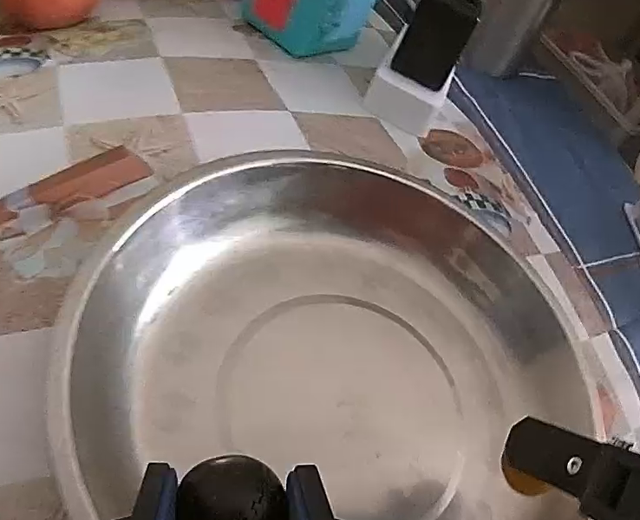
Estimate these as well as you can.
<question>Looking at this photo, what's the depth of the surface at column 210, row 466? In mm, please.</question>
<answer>Its depth is about 112 millimeters.</answer>
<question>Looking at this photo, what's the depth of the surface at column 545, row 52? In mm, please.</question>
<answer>Its depth is about 602 millimeters.</answer>
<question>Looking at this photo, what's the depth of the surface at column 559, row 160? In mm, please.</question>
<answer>Its depth is about 419 millimeters.</answer>
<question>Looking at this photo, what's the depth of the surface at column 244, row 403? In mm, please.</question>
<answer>Its depth is about 204 millimeters.</answer>
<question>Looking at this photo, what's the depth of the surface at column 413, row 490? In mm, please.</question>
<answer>Its depth is about 205 millimeters.</answer>
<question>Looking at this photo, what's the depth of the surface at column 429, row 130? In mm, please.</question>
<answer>Its depth is about 357 millimeters.</answer>
